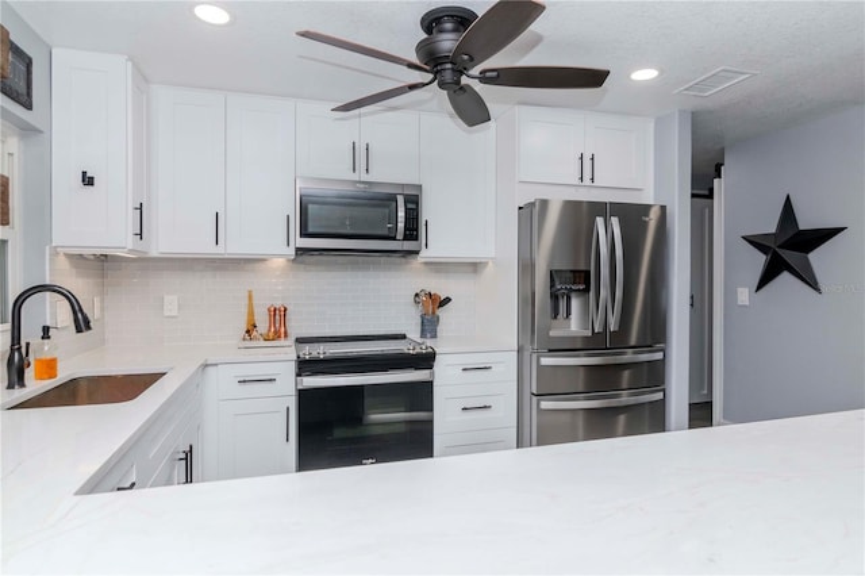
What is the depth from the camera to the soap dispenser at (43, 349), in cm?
184.5
